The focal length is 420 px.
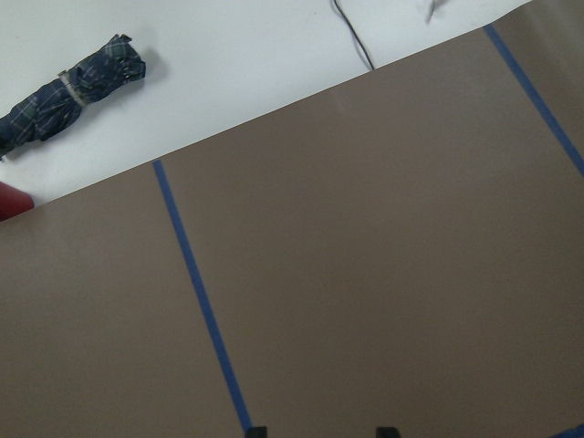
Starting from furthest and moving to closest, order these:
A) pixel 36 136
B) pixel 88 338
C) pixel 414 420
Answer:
pixel 36 136 > pixel 88 338 > pixel 414 420

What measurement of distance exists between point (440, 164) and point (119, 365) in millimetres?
378

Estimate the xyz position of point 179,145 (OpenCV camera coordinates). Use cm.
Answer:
(-15.5, -10.4, 58.1)

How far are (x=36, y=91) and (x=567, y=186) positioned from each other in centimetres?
65.7

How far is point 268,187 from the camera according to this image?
44.7cm

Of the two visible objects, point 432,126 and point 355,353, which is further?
point 432,126

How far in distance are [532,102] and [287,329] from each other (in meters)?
0.344

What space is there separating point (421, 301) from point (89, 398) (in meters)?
0.333

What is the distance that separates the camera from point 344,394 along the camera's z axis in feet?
1.273

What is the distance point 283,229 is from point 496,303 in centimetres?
21.4

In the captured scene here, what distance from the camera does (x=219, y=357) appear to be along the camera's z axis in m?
0.408

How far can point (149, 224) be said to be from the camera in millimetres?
450

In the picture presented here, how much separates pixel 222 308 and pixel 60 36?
0.530 metres

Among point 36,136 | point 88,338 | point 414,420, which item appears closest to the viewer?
point 414,420

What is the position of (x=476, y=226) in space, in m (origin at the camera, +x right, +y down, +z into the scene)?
(0.180, 0.005, 0.415)

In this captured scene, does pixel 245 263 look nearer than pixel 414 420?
No

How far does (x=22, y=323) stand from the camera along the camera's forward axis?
1.434 feet

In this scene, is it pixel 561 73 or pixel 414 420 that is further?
pixel 561 73

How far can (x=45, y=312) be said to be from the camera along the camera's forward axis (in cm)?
43.7

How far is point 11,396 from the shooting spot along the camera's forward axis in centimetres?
41.9

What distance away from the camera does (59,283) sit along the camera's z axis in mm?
444

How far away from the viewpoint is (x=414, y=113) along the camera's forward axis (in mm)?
452

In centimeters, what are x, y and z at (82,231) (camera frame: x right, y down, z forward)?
(-22.6, 1.1, 45.6)
